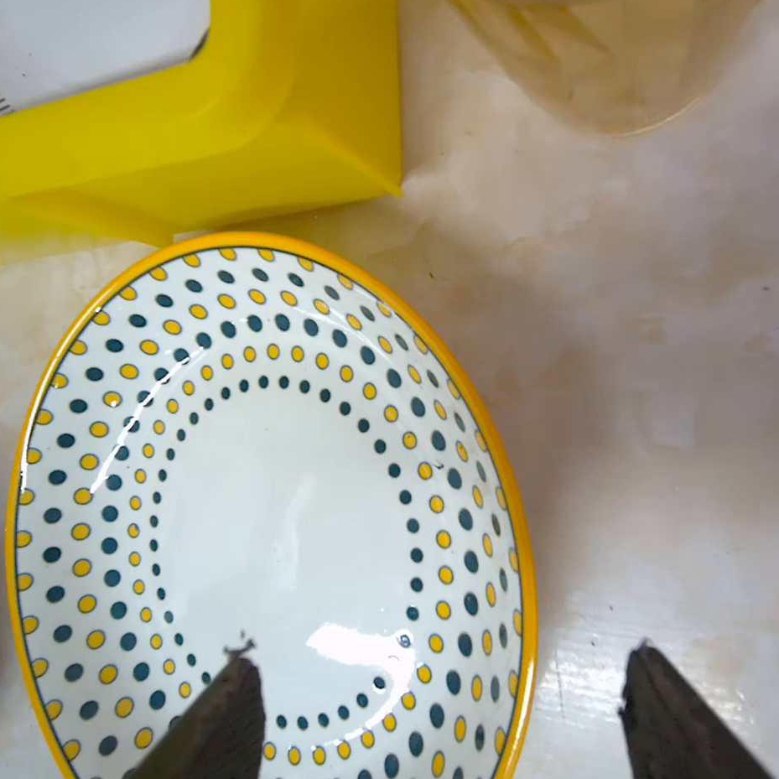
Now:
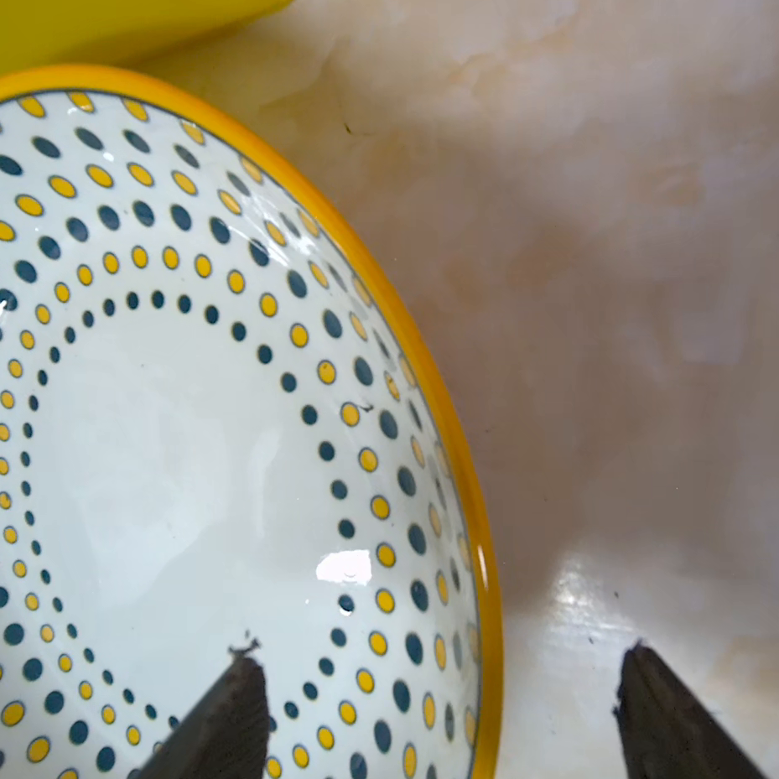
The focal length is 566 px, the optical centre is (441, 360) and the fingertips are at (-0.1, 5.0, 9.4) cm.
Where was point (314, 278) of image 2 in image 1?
[409, 376]
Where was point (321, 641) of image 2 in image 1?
[391, 644]
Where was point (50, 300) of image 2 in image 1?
[196, 378]
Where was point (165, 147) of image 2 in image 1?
[317, 285]
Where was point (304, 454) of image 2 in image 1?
[388, 499]
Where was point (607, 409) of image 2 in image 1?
[606, 473]
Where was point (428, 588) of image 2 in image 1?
[478, 597]
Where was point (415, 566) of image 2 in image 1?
[469, 582]
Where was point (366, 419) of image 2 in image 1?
[437, 474]
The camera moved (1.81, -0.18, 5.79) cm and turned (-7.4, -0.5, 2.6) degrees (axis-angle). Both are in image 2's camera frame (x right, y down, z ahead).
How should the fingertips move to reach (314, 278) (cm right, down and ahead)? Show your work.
Same point in image 1: (409, 376)
Lens distortion: small
With the camera's turn undone = (409, 376) rotated by (7.4, 0.5, -2.6) degrees = (413, 304)
Disparity in x = 413 - 314 = 99 px
Pixels from centre = 413 - 441 = -28 px
Depth = (focal length × move right - pixels from centre × move ahead) / disparity = (566 × 1.81 - (-28) × 5.79) / 99 = (1024.46 - (-162.12)) / 99 = 1186.58 / 99 = 12.0 cm
Right of the camera = (x - centre x) × depth / focal length = (314 - 441) × 12.0 / 566 = -2.7 cm
Down from the camera = (y - centre y) × depth / focal length = (278 - 360) × 12.0 / 566 = -1.7 cm
Offset = (right, down, depth) - fingertips = (-2.7, -1.7, 12.0) - (-0.1, 5.0, 9.4) = (-2.6, -6.7, 2.6) cm
Would the fingertips close on that exact spot? no
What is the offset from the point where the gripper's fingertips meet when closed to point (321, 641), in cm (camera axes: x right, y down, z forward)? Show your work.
Same point in image 1: (391, 644)
Lens distortion: small
With the camera's turn undone = (391, 644) rotated by (7.4, 0.5, -2.6) degrees = (409, 559)
Disparity in x = 409 - 321 = 88 px
Pixels from centre = 409 - 441 = -32 px
Depth = (focal length × move right - pixels from centre × move ahead) / disparity = (566 × 1.81 - (-32) × 5.79) / 88 = (1024.46 - (-185.28)) / 88 = 1209.74 / 88 = 13.7 cm
Right of the camera ≈ -2.9 cm
Down from the camera ≈ 6.4 cm
Offset = (right, down, depth) - fingertips = (-2.9, 6.4, 13.7) - (-0.1, 5.0, 9.4) = (-2.8, 1.4, 4.3) cm
Would the fingertips close on that exact spot? no
